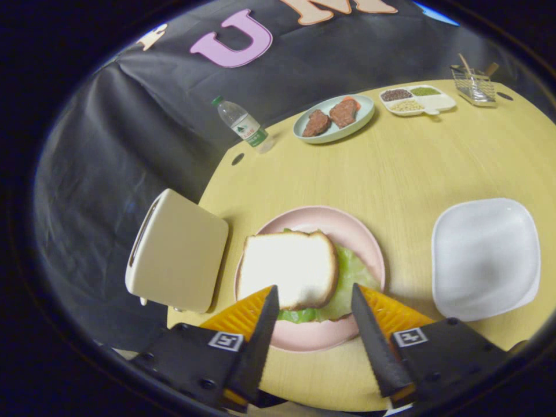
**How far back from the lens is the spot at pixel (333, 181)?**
28.9 centimeters

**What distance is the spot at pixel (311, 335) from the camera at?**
16.4 centimeters

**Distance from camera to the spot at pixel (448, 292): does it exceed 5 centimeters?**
yep

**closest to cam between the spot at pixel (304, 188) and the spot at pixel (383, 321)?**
the spot at pixel (383, 321)

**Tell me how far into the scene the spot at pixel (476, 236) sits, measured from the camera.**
10.8 centimeters

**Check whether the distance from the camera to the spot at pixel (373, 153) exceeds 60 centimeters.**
nope

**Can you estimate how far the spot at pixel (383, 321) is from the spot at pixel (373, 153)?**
28.2 centimeters

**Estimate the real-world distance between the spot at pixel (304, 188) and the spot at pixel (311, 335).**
25.4 centimeters

